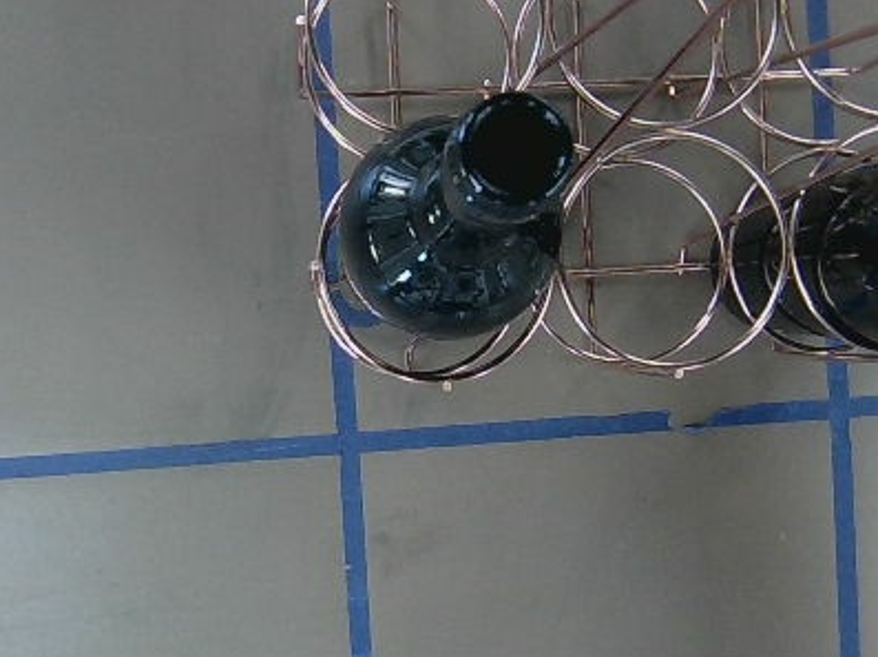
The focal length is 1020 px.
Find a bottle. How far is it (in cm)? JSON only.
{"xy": [465, 209], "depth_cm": 24.2}
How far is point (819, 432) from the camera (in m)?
0.49
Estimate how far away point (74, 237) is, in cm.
47.2
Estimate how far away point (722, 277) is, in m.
0.43
